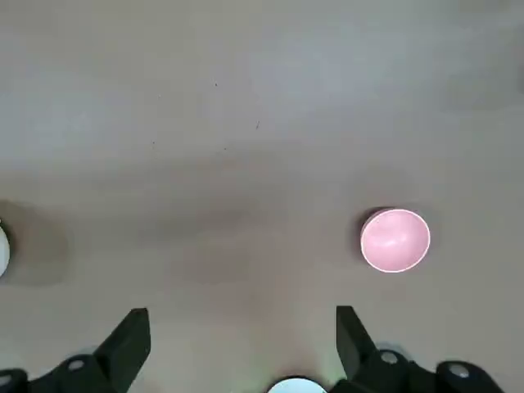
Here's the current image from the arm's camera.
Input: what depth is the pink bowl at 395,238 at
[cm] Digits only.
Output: 60.0
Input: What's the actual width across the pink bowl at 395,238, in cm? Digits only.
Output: 12.3
